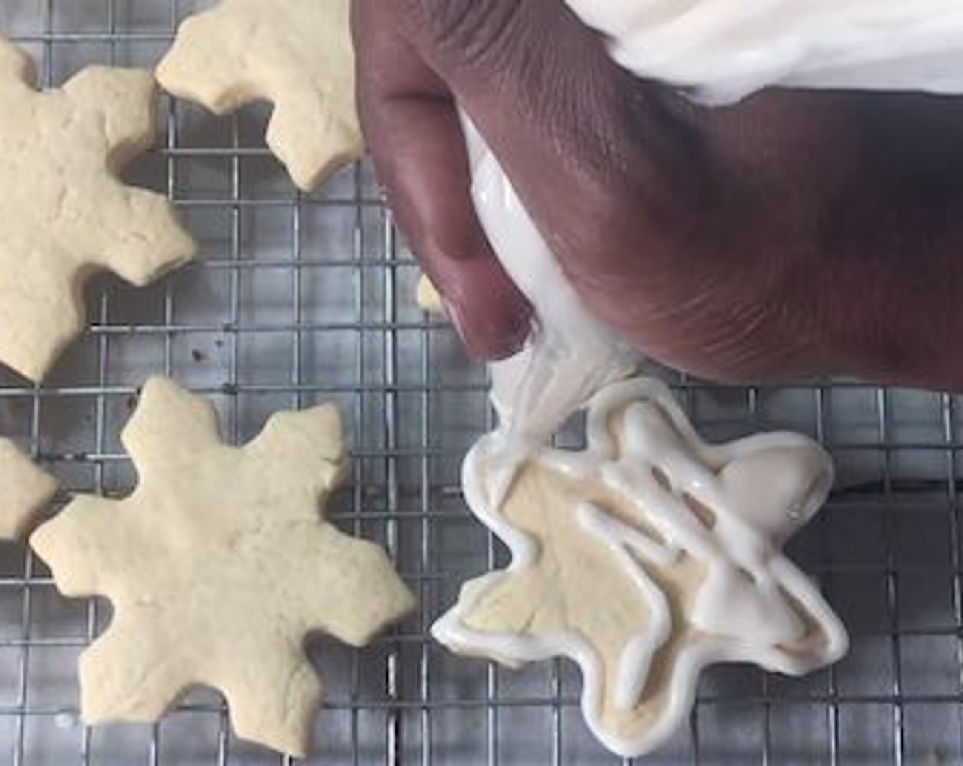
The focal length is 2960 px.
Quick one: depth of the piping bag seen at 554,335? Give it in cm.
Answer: 50.9
